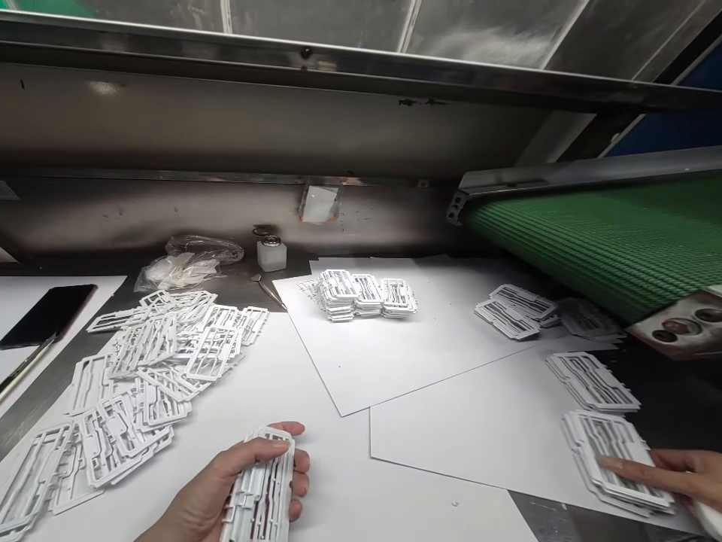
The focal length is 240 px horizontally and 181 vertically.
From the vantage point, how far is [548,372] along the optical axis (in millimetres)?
432

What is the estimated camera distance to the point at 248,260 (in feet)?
1.671

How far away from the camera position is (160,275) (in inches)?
14.40

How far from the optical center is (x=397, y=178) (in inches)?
21.83

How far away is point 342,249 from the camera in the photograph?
58.7cm

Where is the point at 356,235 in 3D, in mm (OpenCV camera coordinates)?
(-14, -109, 567)

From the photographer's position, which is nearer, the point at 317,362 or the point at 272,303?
the point at 317,362

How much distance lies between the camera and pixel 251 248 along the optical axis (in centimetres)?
49.9

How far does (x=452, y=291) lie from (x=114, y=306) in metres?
0.657

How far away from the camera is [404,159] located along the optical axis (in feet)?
1.780

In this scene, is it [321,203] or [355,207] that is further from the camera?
[355,207]

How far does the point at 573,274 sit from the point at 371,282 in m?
0.249

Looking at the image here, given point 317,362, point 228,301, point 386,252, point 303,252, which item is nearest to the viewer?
point 317,362

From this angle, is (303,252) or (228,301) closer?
(228,301)

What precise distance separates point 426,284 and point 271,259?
13.67 inches

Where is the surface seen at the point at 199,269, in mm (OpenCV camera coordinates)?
(-314, -3, 404)

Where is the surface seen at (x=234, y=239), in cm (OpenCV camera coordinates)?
(-27.5, -9.2, 46.8)

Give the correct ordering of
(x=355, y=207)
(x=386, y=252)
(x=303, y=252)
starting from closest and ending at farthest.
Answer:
1. (x=355, y=207)
2. (x=303, y=252)
3. (x=386, y=252)

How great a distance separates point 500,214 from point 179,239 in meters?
0.577

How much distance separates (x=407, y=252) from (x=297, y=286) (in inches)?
12.77

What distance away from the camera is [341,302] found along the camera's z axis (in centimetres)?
39.6

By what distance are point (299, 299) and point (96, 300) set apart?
1.211 ft

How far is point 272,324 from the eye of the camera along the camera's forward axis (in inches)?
14.75
